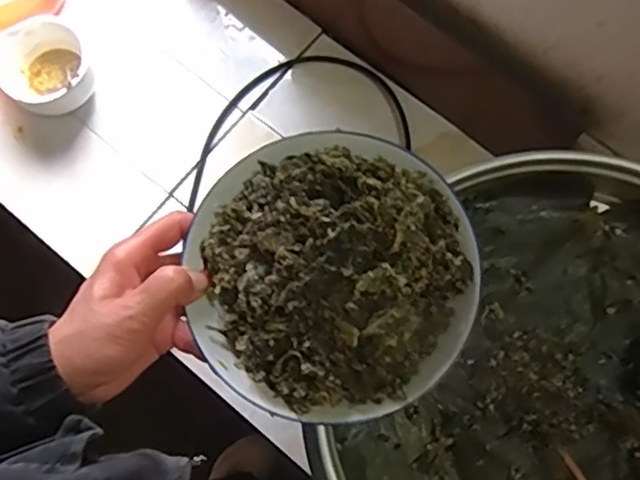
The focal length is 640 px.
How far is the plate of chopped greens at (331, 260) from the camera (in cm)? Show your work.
Edges: (182, 262), (480, 262)
True size ~ 17.5 cm
Apparent size = 480 - 182 = 298 px
Distance from the camera = focal length * true size / apparent size = 640 * 17.5 / 298 = 37.6 cm
